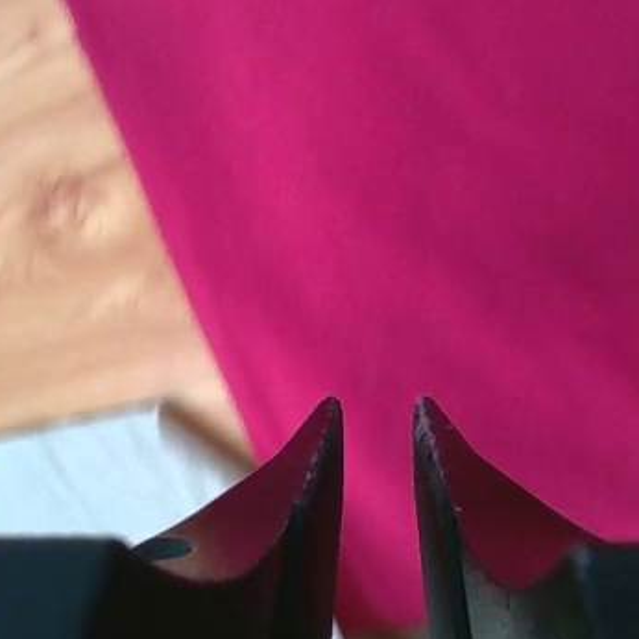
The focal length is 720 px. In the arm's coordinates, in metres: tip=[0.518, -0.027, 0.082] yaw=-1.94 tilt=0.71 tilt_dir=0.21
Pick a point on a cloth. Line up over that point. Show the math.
Cloth: pixel (599, 165)
Where the gripper would land: (466, 340)
Gap right in the image ≈ 0.032 m
Gap up in the image ≈ 0.049 m
Image right, in the arm's axes = (cos(yaw), sin(yaw)) = (cos(-1.94), sin(-1.94)) = (-0.361, -0.933)
Image up, in the arm's axes = (-sin(yaw), cos(yaw)) = (0.933, -0.361)
Move = gap right × image right + gap up × image up = 0.032 × (-0.361, -0.933) + 0.049 × (0.933, -0.361) = (0.034, -0.048) m
New position = tip + move = (0.518, -0.027) + (0.034, -0.048) = (0.552, -0.075) m
Length of the move = √(0.034² + (-0.048)²) = 0.059 m
Lined up before the move (within 0.02 m)? 0.059 ≥ 0.02, so no
